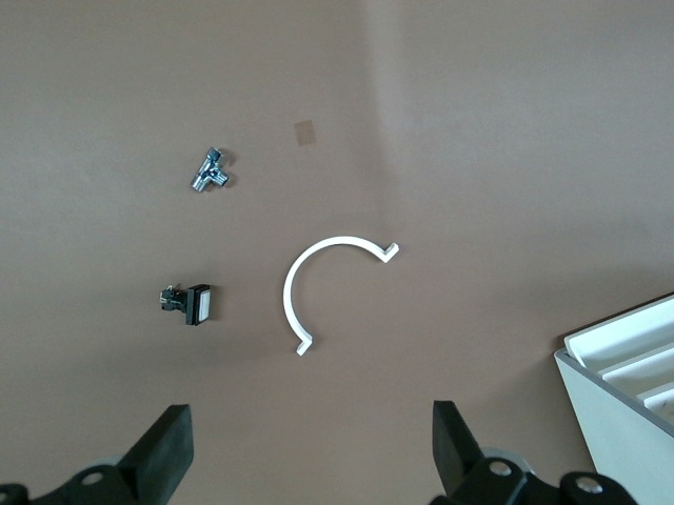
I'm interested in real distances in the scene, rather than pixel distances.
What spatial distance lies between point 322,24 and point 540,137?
1.058 feet

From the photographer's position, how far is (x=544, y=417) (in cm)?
59.9

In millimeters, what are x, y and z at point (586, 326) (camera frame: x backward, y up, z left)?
(-580, -100, -352)

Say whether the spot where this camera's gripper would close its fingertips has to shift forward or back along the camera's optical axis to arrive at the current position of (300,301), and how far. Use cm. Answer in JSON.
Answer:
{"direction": "forward", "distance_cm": 40.4}

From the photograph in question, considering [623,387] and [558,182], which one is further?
[558,182]

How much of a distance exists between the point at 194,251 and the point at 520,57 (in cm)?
50.4

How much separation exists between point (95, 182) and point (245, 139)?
210mm

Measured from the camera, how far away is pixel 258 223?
1.811 feet

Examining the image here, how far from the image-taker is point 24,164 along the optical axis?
535 mm

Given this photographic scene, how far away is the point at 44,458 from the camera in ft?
1.935

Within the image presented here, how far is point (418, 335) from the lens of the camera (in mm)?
578

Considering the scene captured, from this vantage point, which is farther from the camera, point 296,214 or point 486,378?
point 486,378

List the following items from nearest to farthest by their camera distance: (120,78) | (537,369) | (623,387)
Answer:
(623,387)
(120,78)
(537,369)

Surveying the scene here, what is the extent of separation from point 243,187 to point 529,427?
1.768 feet

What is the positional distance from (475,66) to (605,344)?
0.420m

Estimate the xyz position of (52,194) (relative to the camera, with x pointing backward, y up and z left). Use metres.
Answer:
(-0.541, 0.084, 0.386)

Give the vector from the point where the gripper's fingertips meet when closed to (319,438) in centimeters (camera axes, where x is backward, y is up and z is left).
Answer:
(-43.2, -20.4, 2.0)

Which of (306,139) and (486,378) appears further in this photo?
(486,378)

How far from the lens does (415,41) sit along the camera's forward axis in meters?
0.524

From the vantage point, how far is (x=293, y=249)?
0.558 m

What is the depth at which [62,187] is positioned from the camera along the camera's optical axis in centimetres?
54.0

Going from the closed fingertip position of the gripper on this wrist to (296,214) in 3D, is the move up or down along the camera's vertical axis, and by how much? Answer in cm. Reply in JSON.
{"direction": "up", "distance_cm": 12.0}

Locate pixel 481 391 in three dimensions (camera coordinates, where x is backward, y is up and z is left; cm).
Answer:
(-59.2, -19.6, -20.6)

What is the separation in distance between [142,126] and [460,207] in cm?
43.6

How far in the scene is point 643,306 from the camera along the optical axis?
57.5cm

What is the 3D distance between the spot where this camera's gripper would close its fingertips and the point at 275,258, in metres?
0.407

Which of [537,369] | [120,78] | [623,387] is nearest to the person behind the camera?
[623,387]
